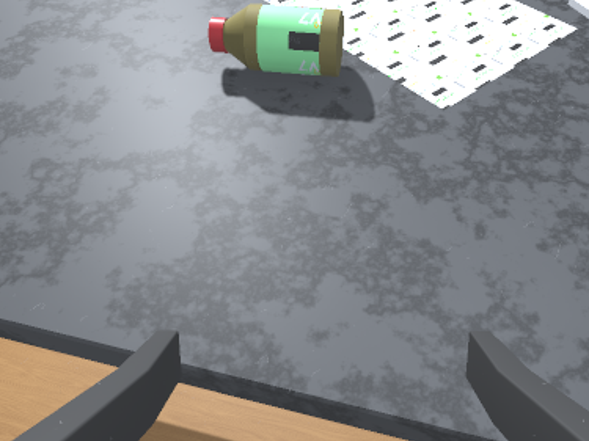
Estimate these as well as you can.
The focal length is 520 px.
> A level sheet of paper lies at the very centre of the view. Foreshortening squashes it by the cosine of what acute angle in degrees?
42°.
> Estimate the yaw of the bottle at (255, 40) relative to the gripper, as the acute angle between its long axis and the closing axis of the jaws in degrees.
8°.
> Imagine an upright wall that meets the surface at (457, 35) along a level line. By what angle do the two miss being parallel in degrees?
90°.
